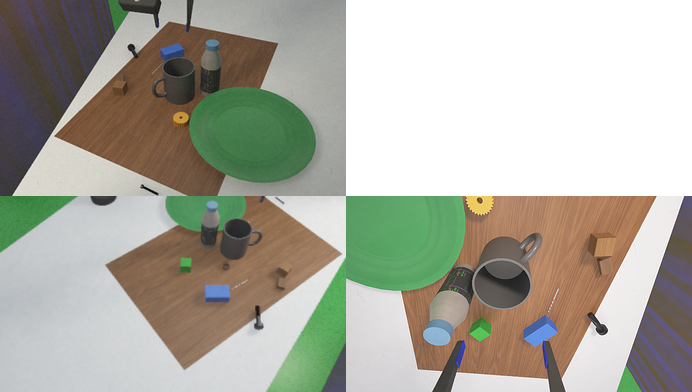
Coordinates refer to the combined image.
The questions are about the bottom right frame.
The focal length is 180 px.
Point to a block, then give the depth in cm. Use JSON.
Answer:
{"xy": [601, 245], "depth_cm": 27.6}

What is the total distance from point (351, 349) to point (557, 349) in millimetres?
490

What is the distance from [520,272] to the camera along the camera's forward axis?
326 mm

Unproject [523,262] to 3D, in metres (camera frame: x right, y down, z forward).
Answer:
(0.006, -0.040, 0.237)

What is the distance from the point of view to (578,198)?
26.6 cm

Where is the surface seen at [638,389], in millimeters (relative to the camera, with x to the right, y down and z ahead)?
(1159, 930, 1776)

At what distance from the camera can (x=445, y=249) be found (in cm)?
28.8

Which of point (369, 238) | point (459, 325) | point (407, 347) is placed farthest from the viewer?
point (407, 347)

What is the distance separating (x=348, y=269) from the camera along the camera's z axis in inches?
11.86

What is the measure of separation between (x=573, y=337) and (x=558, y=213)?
277 millimetres

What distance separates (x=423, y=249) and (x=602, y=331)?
0.378 metres

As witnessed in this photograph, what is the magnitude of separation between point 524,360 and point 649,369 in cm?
65.3

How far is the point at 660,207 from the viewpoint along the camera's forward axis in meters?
0.278

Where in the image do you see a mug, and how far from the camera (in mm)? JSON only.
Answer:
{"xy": [505, 276], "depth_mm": 329}

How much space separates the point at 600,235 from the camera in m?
0.285

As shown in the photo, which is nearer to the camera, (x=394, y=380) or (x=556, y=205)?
(x=556, y=205)

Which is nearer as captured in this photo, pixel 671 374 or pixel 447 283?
pixel 447 283

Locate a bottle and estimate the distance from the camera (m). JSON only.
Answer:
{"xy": [450, 305], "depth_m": 0.227}

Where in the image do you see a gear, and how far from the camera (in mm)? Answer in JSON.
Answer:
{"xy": [479, 205], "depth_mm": 253}

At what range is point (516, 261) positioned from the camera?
22.4cm

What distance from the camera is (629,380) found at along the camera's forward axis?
1.684m
